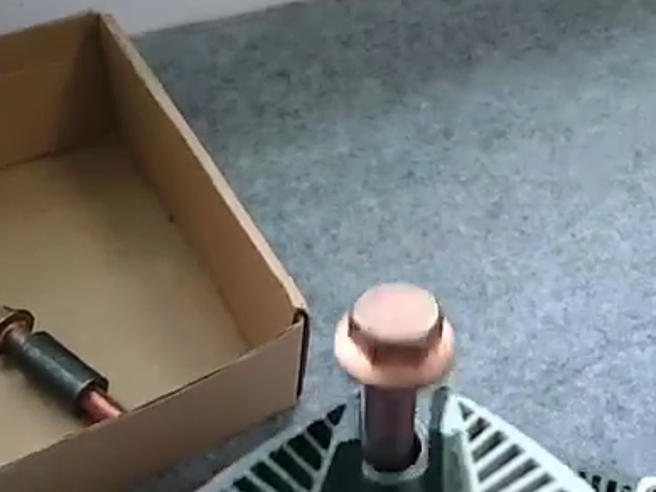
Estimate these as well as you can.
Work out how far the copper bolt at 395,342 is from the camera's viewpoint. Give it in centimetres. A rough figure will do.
approx. 10 cm

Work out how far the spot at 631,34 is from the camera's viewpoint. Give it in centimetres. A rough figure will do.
approx. 48 cm

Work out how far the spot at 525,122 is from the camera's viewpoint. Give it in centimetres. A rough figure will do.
approx. 42 cm

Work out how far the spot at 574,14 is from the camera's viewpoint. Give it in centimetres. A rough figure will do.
approx. 49 cm

